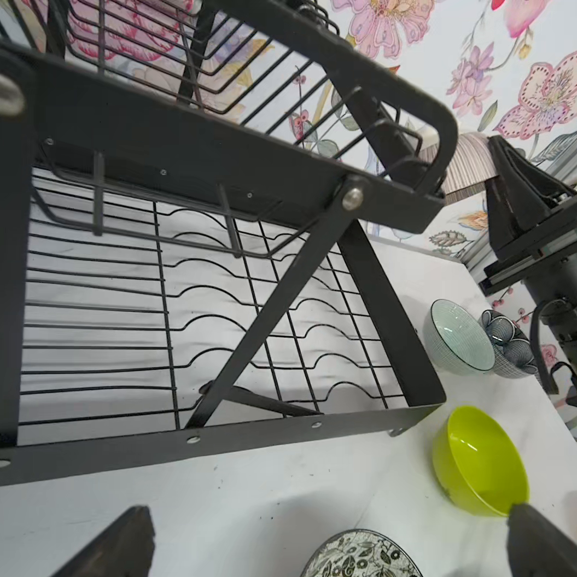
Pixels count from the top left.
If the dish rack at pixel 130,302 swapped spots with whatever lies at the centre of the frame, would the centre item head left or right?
left

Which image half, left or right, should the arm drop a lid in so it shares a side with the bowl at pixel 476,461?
right

